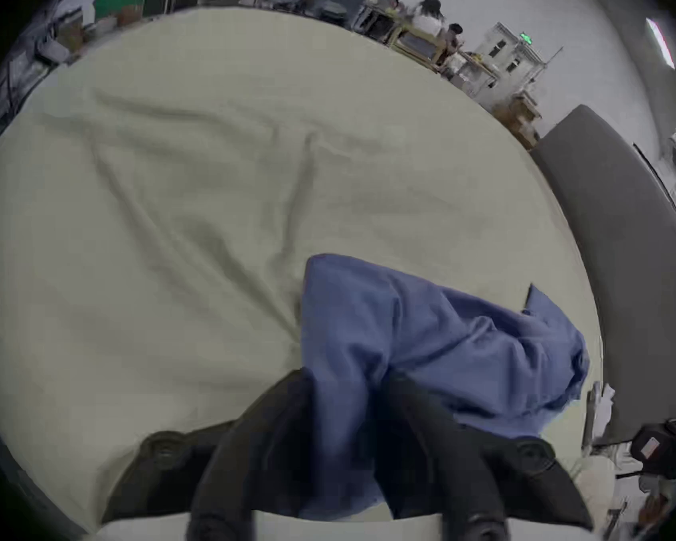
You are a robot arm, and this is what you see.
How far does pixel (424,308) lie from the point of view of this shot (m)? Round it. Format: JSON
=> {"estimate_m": 0.13}
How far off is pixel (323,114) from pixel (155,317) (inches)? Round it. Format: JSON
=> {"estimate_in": 9}
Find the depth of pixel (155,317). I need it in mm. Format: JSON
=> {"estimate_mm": 95}
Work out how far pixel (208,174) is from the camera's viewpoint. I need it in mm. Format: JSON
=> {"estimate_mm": 136}
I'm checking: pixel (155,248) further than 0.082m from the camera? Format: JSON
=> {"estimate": true}
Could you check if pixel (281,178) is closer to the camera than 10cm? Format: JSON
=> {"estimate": false}
